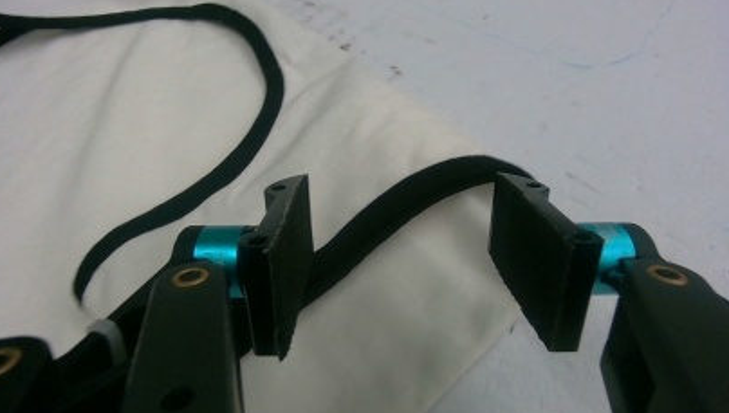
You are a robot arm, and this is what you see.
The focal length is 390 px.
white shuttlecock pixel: no white shuttlecock visible
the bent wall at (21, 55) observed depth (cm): no bent wall in this image
